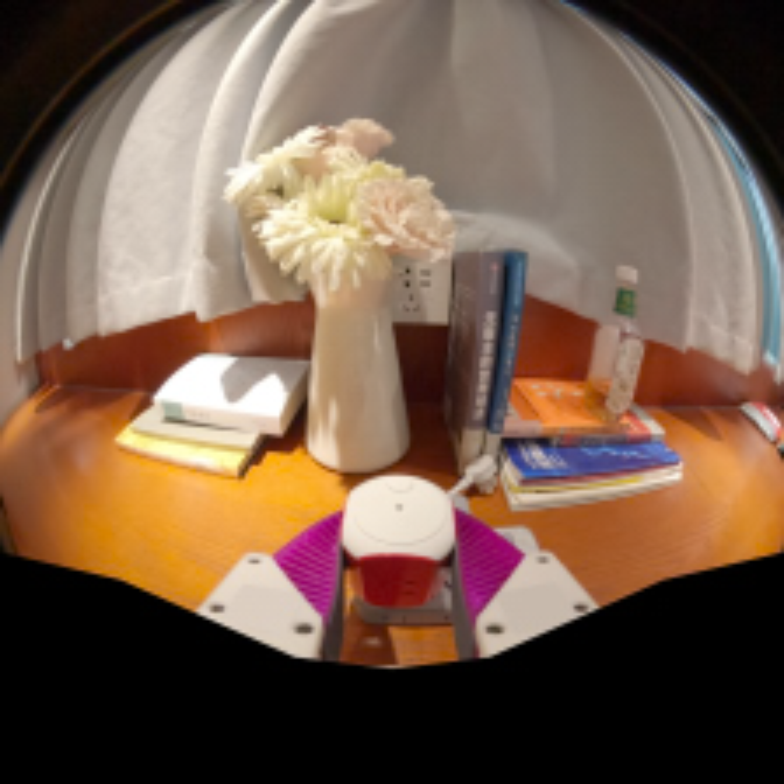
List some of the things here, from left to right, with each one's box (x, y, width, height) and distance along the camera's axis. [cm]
- yellow book: [116, 427, 140, 49]; 33.8 cm
- white book: [130, 406, 132, 46]; 37.9 cm
- white book: [154, 354, 154, 80]; 38.9 cm
- flower bouquet: [224, 119, 231, 353]; 20.4 cm
- white vase: [308, 276, 102, 196]; 32.9 cm
- white wall socket: [392, 259, 60, 67]; 39.4 cm
- gray upright book: [444, 252, 60, 220]; 26.4 cm
- blue upright book: [483, 248, 45, 207]; 24.0 cm
- white book: [500, 466, 182, 45]; 28.1 cm
- blue paperback book: [504, 441, 175, 42]; 32.4 cm
- orange book: [504, 378, 161, 66]; 37.8 cm
- clear glass bottle: [588, 266, 56, 154]; 29.8 cm

